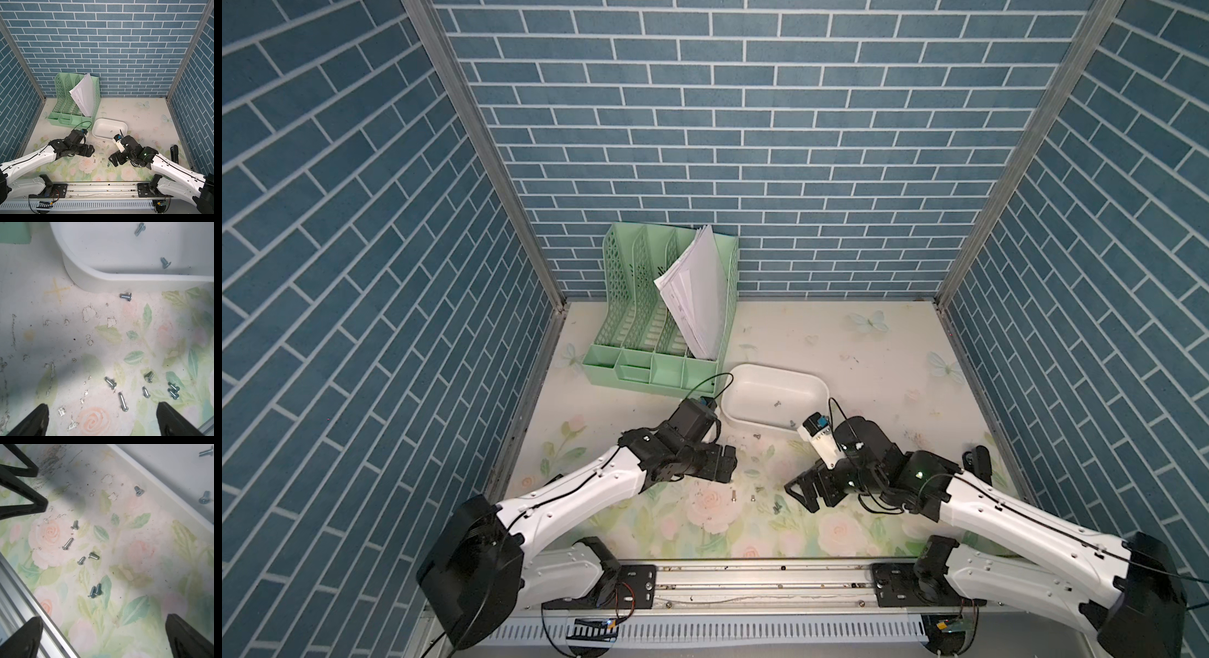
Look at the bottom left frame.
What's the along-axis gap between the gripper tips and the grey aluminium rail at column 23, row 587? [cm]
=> 14.1 cm
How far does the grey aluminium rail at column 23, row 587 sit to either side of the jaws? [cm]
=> left by 15.9 cm
